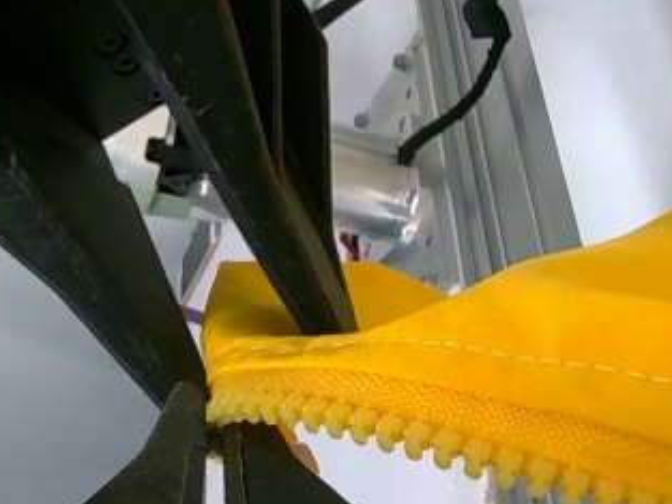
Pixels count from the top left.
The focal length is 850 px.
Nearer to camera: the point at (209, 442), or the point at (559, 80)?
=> the point at (209, 442)
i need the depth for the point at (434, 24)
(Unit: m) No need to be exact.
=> 0.57 m
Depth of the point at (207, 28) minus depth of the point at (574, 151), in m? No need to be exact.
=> -0.27 m
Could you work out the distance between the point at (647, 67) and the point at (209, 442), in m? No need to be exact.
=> 0.31 m
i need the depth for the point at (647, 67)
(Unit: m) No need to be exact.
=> 0.37 m
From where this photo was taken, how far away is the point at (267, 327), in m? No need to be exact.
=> 0.16 m
